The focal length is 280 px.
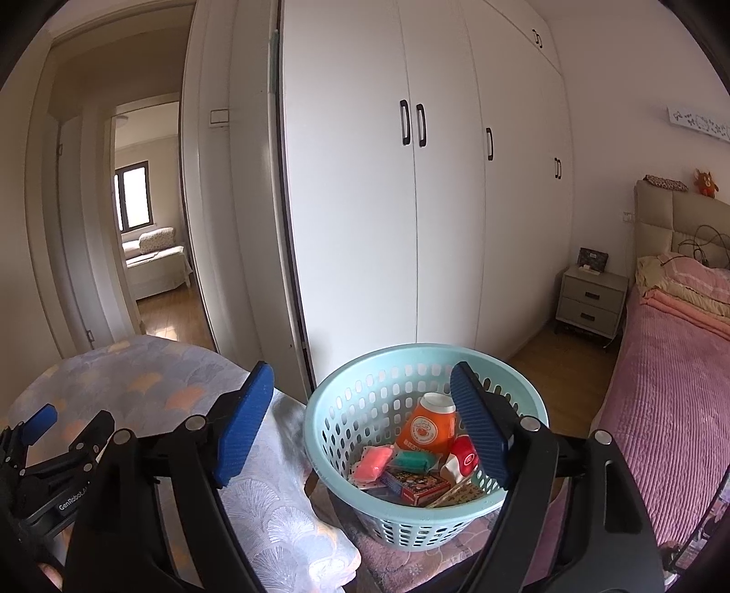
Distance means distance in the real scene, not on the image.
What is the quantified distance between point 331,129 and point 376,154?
0.431 ft

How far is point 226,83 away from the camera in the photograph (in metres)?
0.780

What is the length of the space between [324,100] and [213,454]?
617 millimetres

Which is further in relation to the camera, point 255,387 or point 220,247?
point 220,247

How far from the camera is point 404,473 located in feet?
1.100

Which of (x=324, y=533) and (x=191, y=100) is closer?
(x=324, y=533)

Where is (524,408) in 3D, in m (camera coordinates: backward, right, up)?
(-0.279, 0.191, -0.133)

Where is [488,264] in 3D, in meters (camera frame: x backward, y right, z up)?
(-1.015, 0.479, 0.124)

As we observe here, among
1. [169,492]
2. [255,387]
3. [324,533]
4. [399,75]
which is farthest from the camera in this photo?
[399,75]

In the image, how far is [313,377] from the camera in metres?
0.654

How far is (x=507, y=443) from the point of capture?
0.068 m

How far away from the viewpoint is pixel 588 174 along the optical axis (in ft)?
4.554

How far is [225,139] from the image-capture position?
2.851 feet

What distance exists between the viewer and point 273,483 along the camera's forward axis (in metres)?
0.196

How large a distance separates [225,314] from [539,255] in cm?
159.3

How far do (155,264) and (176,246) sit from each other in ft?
3.426

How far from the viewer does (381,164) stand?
0.616m

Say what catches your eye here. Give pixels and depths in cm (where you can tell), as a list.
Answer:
- pink bed (661, 410)
- basket (425, 514): 16.5 cm
